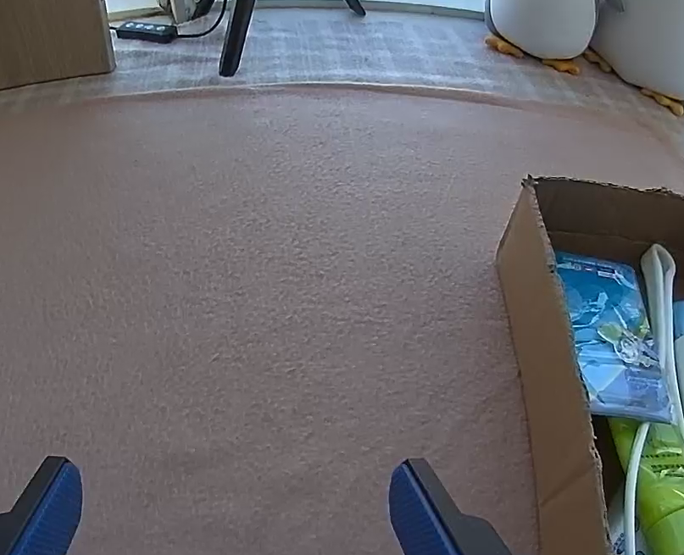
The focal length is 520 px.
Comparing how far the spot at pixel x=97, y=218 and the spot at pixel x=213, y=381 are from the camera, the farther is the spot at pixel x=97, y=218.
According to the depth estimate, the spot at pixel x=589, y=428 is 0.178 m from the camera.
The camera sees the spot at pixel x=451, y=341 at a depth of 0.271 m.
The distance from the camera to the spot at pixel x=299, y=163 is 0.350 m.
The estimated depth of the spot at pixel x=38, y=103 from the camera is 0.395 m.
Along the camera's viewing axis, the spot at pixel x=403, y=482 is 0.108 m out.
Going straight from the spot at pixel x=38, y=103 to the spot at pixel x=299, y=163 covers 0.255 m.
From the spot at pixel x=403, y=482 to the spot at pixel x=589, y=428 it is 0.108 m.
